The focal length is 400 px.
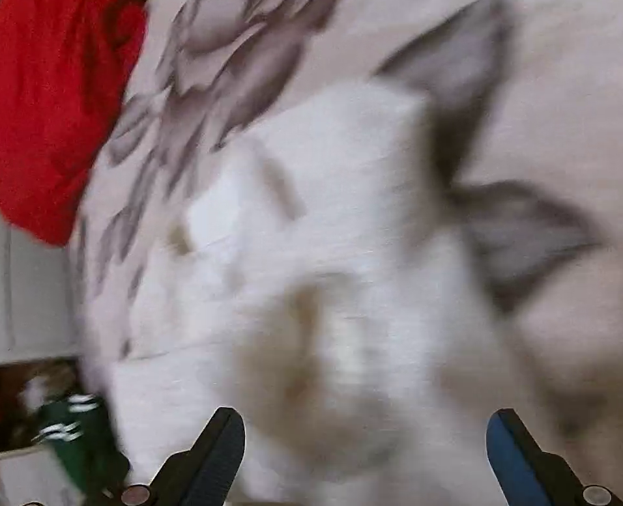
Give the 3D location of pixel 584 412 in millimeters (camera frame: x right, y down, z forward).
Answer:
(128, 73, 145)

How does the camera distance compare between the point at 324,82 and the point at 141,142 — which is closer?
the point at 324,82

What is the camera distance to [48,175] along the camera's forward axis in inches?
31.02

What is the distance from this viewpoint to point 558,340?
158 millimetres

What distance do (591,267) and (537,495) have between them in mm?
124

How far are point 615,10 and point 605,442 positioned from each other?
22.0cm

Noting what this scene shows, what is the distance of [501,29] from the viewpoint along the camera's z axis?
0.592 ft

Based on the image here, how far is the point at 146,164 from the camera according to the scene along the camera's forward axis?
0.558 m

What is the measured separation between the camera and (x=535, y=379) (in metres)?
0.165

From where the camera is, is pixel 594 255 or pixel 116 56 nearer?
pixel 594 255

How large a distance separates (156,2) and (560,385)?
0.869 m

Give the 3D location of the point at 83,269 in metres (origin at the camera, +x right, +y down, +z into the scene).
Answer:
(-0.564, 0.021, 0.871)

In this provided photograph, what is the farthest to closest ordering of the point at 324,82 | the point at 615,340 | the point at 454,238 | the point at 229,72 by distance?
the point at 229,72, the point at 324,82, the point at 454,238, the point at 615,340

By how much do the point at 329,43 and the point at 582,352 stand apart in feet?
0.886

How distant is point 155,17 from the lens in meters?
0.627

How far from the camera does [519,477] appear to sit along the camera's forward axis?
7.4cm

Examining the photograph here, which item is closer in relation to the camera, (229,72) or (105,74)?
(229,72)

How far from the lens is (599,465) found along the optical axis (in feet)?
0.442

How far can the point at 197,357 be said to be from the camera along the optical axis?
364mm

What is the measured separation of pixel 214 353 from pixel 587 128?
32.7 centimetres

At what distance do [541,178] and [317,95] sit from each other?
0.173 meters

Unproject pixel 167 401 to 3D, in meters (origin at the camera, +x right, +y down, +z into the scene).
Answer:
(-0.164, 0.157, 0.401)

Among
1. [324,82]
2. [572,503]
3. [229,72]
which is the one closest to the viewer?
[572,503]
